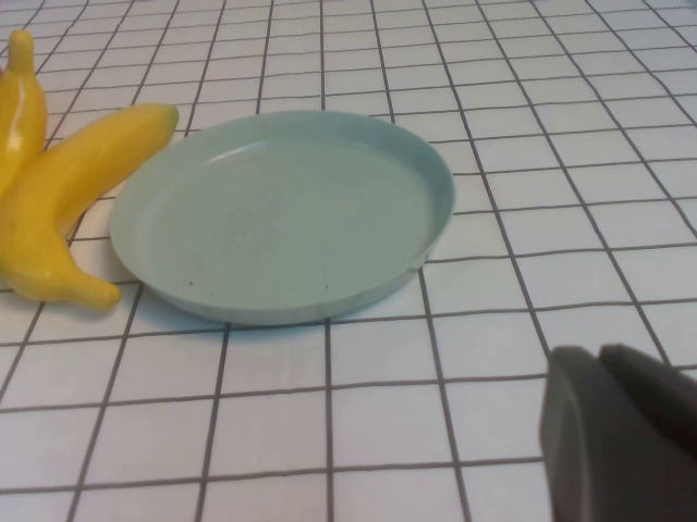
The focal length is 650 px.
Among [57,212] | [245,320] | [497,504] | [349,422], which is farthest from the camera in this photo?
[57,212]

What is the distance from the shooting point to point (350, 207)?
1.232 ft

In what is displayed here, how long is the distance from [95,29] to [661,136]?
470 millimetres

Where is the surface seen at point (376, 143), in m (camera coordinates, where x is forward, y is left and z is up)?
(0.415, -0.023, 0.080)

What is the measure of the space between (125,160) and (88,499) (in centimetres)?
21.3

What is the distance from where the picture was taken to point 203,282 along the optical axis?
1.086 feet

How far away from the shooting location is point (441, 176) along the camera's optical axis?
37.5cm

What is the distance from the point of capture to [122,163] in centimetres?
39.0

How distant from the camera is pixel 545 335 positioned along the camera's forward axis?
30.3 cm

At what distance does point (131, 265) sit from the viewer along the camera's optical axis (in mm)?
324

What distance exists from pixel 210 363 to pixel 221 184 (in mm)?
140

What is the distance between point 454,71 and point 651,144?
159 mm

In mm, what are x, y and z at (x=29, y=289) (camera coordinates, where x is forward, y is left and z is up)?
(314, 147, -10)

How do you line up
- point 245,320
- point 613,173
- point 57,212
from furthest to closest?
point 613,173 > point 57,212 > point 245,320

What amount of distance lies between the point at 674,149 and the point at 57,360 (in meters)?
0.38

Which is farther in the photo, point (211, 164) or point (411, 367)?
point (211, 164)

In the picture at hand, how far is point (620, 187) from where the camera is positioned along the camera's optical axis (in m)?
0.39

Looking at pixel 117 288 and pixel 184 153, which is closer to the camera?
pixel 117 288

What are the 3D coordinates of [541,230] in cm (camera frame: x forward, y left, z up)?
(36.2, -11.1, 2.1)

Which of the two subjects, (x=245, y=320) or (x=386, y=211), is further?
(x=386, y=211)

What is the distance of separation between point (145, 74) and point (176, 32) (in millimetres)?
84

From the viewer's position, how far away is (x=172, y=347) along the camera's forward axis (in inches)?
11.84

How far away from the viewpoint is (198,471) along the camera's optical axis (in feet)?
0.83
